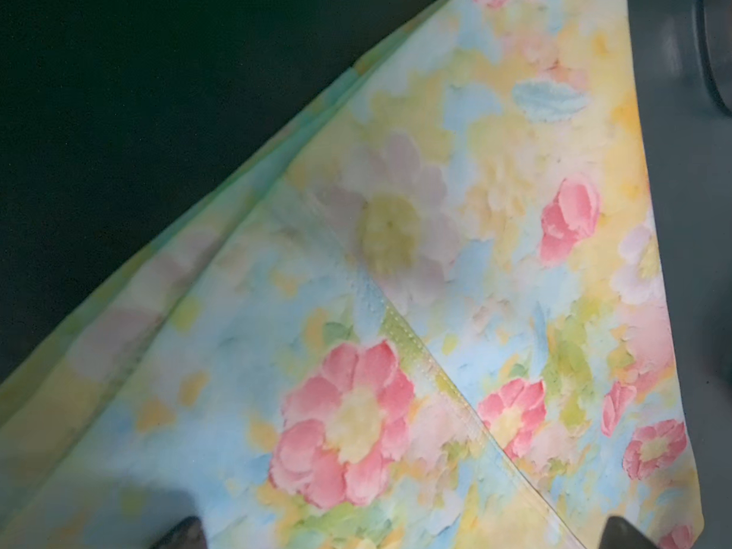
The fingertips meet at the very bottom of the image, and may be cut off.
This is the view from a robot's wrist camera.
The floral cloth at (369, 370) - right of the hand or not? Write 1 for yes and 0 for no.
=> 0
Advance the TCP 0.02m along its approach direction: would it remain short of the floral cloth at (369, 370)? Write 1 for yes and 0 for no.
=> 1
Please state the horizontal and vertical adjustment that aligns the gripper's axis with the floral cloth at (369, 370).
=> 0.010m left, 0.022m up
